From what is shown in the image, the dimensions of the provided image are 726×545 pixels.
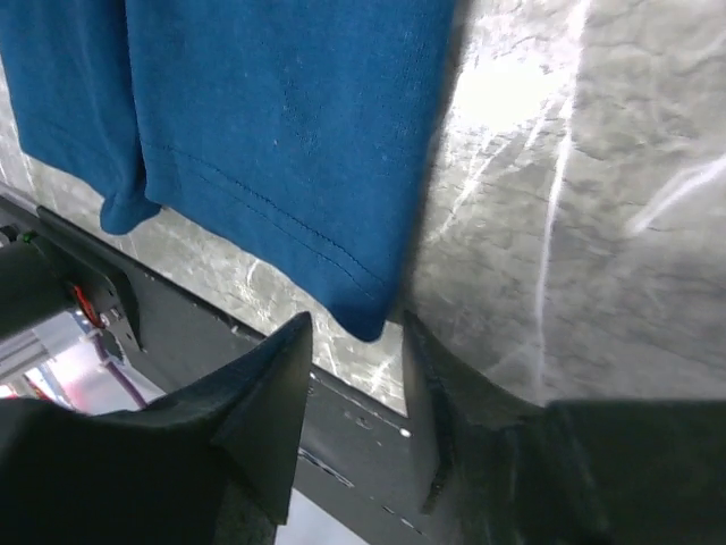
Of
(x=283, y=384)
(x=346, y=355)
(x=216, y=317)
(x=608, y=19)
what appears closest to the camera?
(x=608, y=19)

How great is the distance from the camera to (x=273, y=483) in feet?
0.312

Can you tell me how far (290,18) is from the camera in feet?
0.369

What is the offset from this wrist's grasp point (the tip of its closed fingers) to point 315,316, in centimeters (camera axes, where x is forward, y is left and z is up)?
(3.3, 1.8, 0.0)

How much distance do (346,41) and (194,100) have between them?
0.072m

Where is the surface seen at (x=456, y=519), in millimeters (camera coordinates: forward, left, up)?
(66, -13, -37)

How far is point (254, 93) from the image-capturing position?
13.5 centimetres

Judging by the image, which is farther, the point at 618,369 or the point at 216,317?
the point at 216,317

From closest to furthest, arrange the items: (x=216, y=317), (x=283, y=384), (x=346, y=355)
(x=283, y=384) → (x=346, y=355) → (x=216, y=317)

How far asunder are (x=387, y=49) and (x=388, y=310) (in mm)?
78

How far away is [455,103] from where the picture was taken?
0.104 m

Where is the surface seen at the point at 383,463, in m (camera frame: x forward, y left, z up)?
(0.204, -0.005, -0.089)

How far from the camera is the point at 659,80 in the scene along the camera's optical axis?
7.9 cm

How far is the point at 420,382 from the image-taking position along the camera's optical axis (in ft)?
0.308

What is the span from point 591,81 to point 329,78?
0.062 metres

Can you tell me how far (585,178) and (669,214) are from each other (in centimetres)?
1.7

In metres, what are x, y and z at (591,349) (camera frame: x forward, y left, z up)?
(0.114, -0.056, -0.020)

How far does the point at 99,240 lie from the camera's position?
11.51 inches

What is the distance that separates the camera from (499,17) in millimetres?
89

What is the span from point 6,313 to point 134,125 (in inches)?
8.46

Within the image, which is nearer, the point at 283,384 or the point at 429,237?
the point at 283,384

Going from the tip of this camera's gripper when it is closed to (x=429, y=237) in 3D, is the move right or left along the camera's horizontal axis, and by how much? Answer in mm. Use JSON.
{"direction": "right", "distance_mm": 22}

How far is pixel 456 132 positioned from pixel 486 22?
0.95 inches

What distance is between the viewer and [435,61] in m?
0.097

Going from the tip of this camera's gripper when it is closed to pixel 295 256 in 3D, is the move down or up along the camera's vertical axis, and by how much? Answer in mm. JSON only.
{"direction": "up", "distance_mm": 23}

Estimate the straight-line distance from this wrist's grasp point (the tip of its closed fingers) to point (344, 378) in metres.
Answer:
0.052
